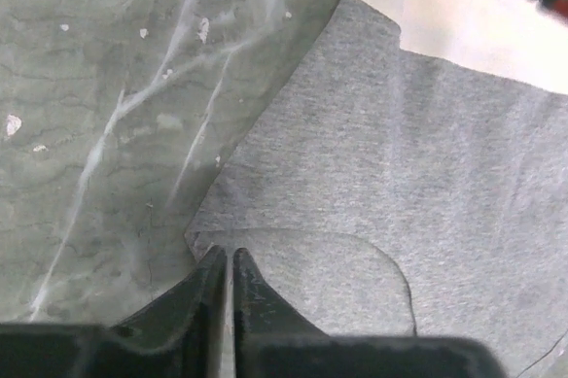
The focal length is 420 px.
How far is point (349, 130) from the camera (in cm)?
17.6
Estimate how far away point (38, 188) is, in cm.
13.5
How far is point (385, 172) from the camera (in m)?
0.191
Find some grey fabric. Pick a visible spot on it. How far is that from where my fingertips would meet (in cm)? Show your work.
Where the fingertips would meet: at (228, 253), depth ≈ 14.9 cm
Grey fabric: at (434, 193), depth ≈ 20.8 cm
Ahead = object depth - fingertip depth = 20.8 - 14.9 = 5.9 cm
Right of the fingertips ≈ 10.0 cm
Down from the fingertips ≈ -2.2 cm
Distance = √(ahead² + right² + down²) = √(5.9² + 10.0² + (-2.2)²) = 11.8 cm
